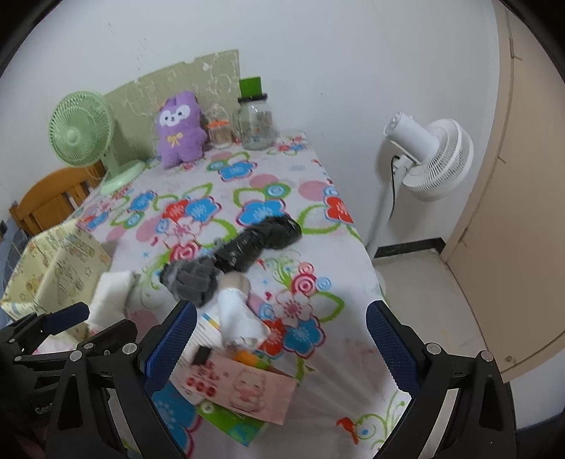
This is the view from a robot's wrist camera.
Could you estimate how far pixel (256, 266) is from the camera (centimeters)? about 26 cm
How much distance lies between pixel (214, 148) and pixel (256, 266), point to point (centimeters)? about 45 cm
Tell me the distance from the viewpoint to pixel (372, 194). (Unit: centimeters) about 80 cm
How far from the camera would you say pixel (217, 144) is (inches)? about 21 in
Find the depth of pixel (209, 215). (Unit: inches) about 13 in
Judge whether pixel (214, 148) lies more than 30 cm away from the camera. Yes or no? yes
